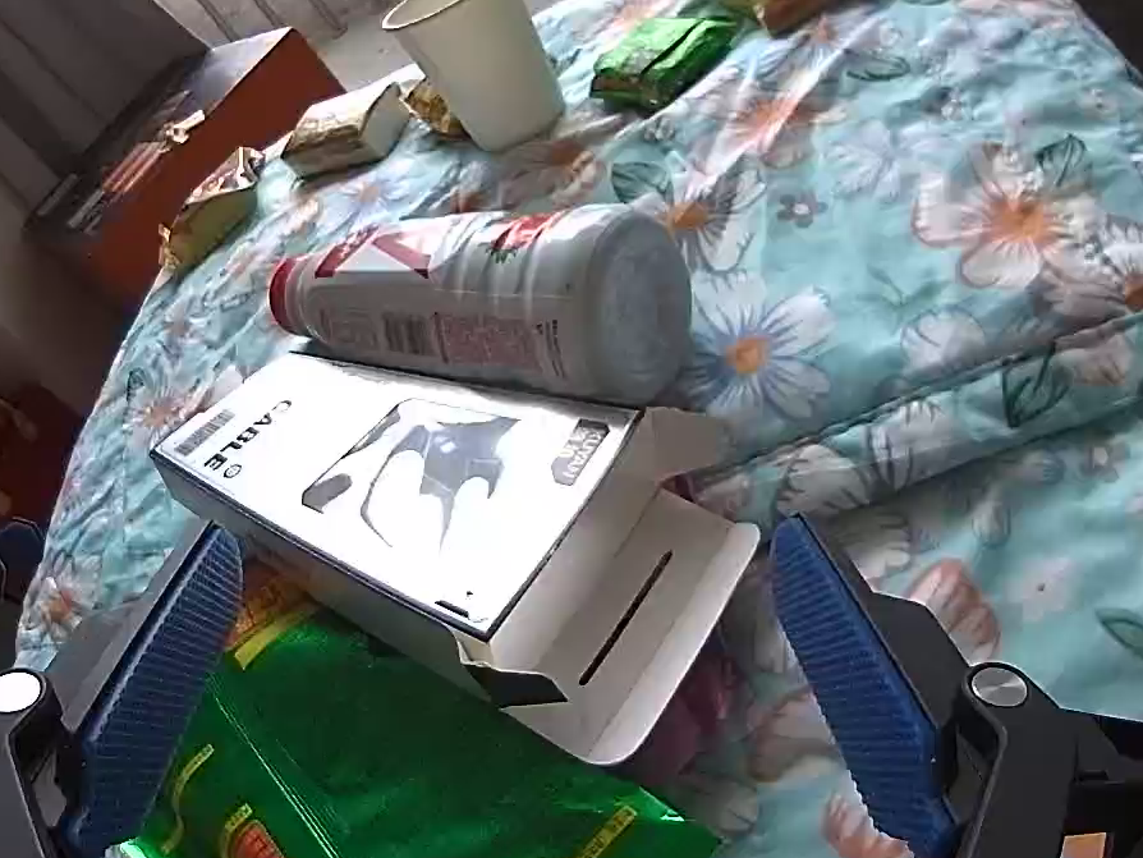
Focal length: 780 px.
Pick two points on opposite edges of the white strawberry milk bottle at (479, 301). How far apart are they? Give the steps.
Physical size ≈ 5.6 cm
Opposite edges: (469, 380), (492, 214)
Size in the image = √((492 - 469)² + (380 - 214)²) = 168 px
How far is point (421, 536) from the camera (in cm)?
20.8
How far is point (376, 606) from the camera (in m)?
0.203
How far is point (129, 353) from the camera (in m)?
0.469
